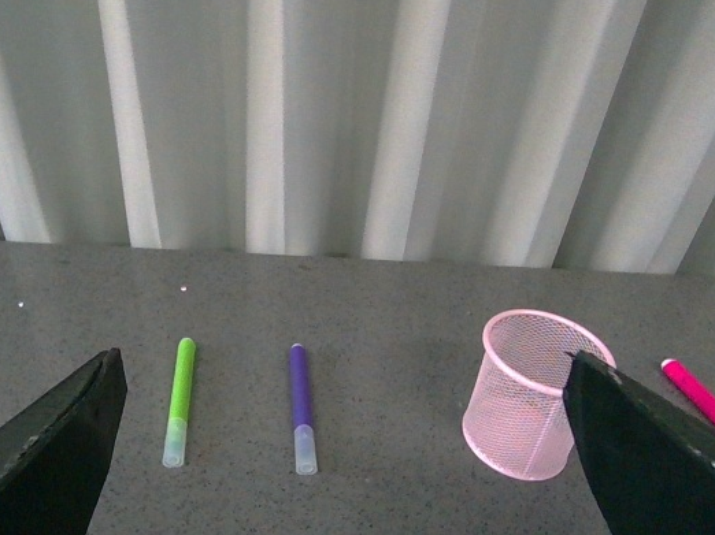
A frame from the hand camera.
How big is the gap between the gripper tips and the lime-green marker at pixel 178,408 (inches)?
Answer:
From the fingertips, the distance to the lime-green marker at pixel 178,408 comes to 14.4 inches.
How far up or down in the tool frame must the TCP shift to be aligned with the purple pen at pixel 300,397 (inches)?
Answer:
The gripper's vertical error to the purple pen at pixel 300,397, expressed in its own frame, is 10.3 inches down.
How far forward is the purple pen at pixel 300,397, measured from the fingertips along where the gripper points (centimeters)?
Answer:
Along where the gripper points, the separation between its tips and the purple pen at pixel 300,397 is 26.2 centimeters.
